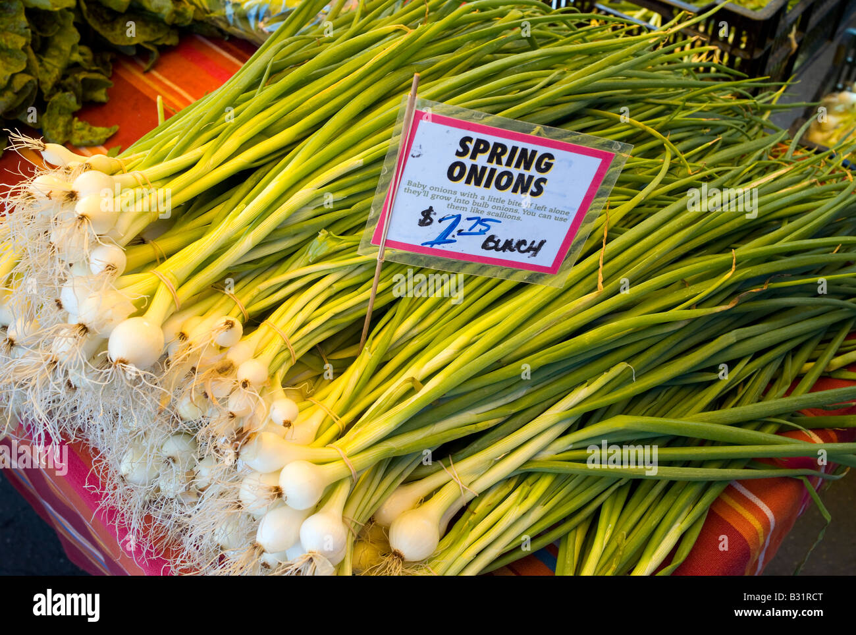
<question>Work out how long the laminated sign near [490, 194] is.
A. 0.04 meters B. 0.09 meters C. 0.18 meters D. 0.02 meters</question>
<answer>C.</answer>
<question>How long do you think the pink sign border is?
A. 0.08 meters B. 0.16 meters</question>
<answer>B.</answer>
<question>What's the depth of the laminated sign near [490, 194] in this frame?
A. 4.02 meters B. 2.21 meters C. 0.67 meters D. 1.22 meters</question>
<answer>C.</answer>
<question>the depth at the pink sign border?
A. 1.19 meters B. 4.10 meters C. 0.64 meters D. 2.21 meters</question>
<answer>C.</answer>
